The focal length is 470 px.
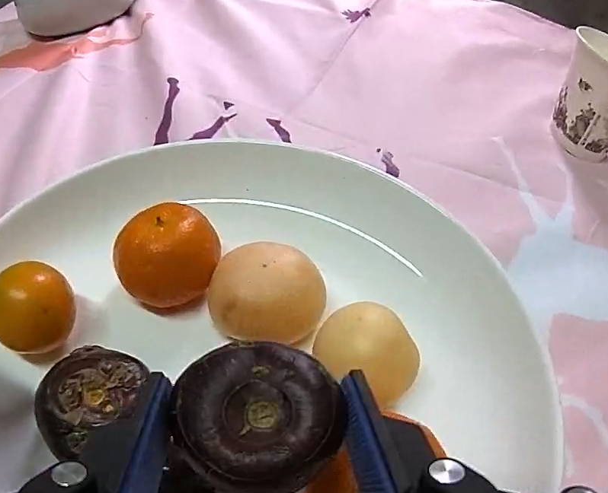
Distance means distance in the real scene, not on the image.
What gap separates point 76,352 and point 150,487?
0.085m

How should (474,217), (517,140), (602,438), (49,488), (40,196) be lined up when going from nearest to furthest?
(49,488) → (602,438) → (40,196) → (474,217) → (517,140)

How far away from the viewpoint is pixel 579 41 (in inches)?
10.33

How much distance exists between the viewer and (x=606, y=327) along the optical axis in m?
0.203

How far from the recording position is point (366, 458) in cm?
9.1

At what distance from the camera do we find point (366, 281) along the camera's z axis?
0.207 m

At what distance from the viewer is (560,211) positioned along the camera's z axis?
0.261 meters

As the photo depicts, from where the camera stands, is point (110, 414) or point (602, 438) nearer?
point (110, 414)

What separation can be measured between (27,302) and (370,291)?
0.469 ft

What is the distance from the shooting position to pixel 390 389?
0.154m

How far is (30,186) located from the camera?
9.52 inches

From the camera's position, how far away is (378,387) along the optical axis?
6.02 inches

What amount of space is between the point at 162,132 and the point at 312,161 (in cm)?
11.6

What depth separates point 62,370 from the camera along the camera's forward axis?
145 millimetres

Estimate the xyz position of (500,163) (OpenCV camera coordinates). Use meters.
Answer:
(0.131, -0.055, 0.288)

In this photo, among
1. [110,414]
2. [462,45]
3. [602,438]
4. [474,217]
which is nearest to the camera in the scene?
[110,414]

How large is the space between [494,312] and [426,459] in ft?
0.361

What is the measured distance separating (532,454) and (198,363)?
0.393 feet

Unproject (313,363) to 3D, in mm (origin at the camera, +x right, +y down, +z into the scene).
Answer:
(3, 29, 114)

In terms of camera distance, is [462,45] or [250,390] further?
[462,45]

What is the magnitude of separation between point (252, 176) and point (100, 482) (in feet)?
0.566

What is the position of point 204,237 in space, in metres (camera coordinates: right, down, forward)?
(-0.040, -0.004, 0.186)

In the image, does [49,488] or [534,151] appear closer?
[49,488]
